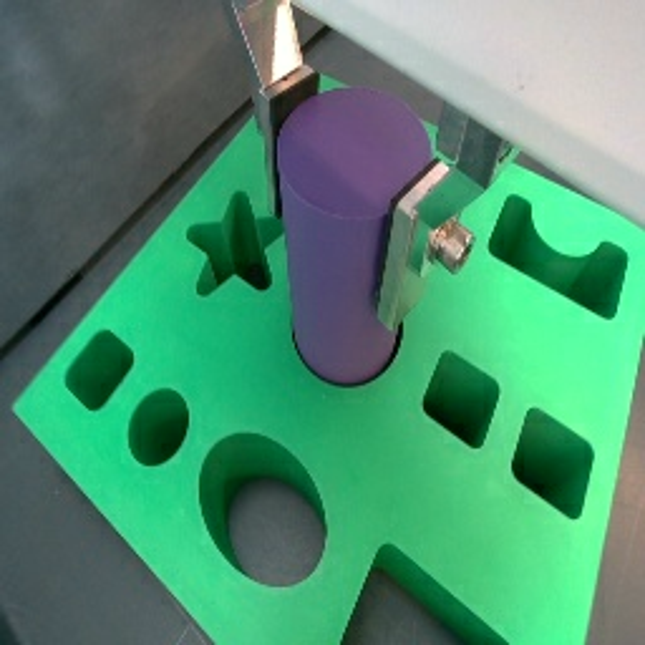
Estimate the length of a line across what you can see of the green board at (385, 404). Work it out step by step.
Actual span ≈ 25.1 cm
Opposite edges: (56, 354), (621, 441)
Span in pixels = √((621 - 56)² + (441 - 354)²) = 572 px
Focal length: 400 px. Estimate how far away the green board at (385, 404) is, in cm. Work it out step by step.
Depth = focal length × actual span / span in pixels = 400 × 25.1 / 572 = 17.6 cm
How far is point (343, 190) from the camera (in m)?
0.121
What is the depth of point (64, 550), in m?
0.198
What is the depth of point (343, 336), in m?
0.154
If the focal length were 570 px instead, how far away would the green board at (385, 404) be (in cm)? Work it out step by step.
Depth = focal length × actual span / span in pixels = 570 × 25.1 / 572 = 25.0 cm
